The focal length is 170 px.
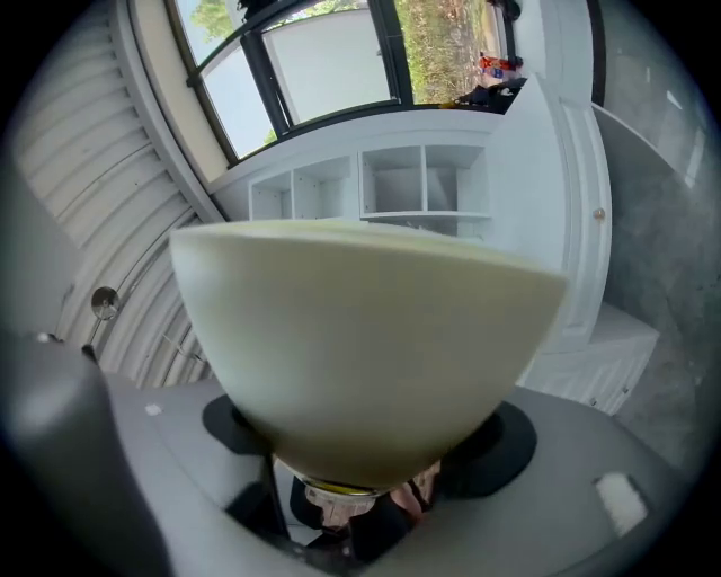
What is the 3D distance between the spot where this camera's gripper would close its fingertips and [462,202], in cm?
87.3

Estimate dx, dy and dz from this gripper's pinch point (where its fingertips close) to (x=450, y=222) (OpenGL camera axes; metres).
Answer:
(0.421, 0.354, -0.617)

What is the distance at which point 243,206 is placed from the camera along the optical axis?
118.4cm

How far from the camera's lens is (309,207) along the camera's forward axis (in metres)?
0.82

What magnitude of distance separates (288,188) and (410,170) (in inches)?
28.12

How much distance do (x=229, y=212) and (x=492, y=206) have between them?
1.89 metres

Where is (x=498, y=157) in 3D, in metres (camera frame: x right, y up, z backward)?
(0.430, 0.408, -0.370)

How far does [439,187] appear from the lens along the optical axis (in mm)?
736

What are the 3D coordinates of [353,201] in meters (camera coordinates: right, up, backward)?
(-0.050, 0.462, -0.864)

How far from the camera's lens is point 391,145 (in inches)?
20.82

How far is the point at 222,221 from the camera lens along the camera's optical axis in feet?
4.14

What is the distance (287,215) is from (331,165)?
0.49 m

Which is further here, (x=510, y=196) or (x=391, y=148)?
(x=391, y=148)

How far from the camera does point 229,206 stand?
47.18 inches

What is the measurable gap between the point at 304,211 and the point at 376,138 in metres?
0.52

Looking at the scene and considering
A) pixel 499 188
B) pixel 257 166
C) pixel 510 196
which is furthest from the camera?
pixel 257 166

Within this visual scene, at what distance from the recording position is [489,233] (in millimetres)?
523

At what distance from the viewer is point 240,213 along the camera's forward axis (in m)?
1.25

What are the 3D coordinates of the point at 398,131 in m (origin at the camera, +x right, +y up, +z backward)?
(0.171, 0.740, -0.635)

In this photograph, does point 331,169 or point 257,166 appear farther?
point 257,166

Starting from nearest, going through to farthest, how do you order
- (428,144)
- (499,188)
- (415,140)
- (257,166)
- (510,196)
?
(510,196), (499,188), (428,144), (415,140), (257,166)

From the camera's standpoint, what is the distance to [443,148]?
493 mm

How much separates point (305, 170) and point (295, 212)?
0.21 metres

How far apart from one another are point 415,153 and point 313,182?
550mm

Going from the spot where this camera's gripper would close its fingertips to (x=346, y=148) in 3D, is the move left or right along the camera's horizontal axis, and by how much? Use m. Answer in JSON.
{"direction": "left", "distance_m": 0.076}

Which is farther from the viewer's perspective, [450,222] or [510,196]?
[450,222]
